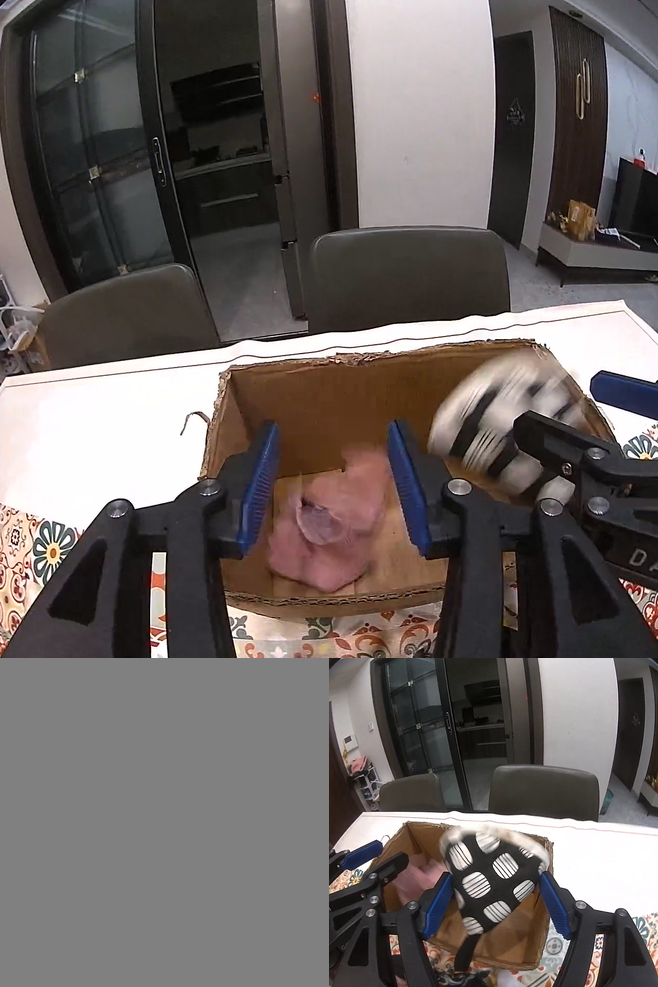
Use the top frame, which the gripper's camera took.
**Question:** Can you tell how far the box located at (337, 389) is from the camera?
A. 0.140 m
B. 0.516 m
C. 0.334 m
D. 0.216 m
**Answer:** D. 0.216 m

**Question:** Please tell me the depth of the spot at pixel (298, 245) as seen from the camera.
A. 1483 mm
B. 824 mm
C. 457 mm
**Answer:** A. 1483 mm

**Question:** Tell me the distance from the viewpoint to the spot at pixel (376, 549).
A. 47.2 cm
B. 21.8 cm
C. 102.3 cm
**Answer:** B. 21.8 cm

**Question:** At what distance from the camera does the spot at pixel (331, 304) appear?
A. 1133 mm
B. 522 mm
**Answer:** B. 522 mm

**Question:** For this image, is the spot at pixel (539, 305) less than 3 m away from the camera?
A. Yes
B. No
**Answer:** A. Yes

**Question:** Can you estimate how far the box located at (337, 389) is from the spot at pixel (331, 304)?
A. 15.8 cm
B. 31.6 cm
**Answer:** B. 31.6 cm

